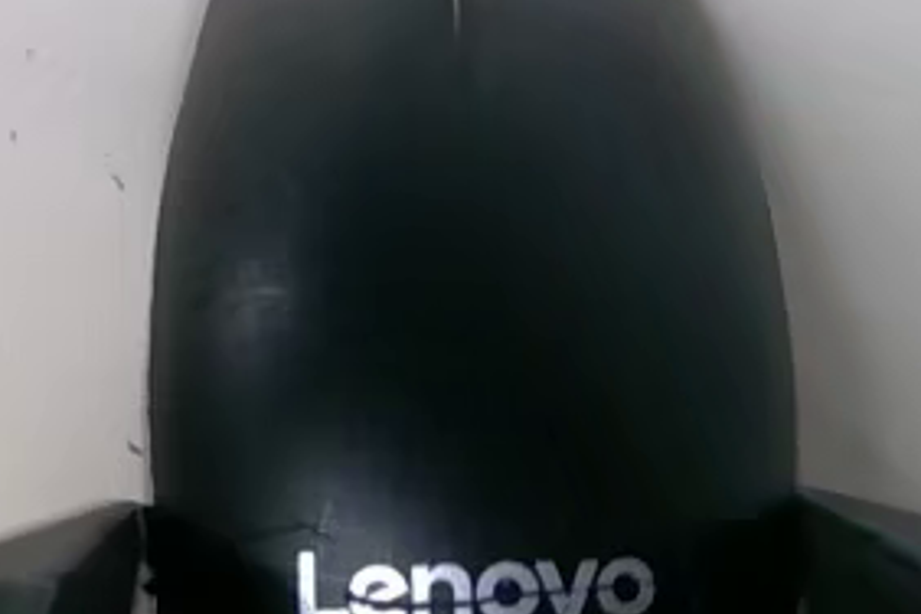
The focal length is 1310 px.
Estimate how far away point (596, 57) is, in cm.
12.1
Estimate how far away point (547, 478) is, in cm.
9.8
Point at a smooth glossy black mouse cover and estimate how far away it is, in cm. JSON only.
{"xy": [475, 416], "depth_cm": 9.9}
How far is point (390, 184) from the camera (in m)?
0.109
